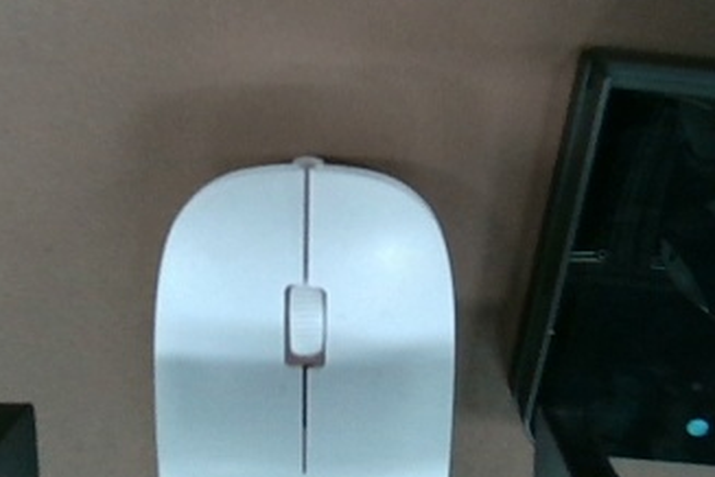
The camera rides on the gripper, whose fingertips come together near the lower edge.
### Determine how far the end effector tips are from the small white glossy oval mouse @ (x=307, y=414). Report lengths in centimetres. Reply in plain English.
The separation between the fingertips and the small white glossy oval mouse @ (x=307, y=414) measures 1.4 cm.

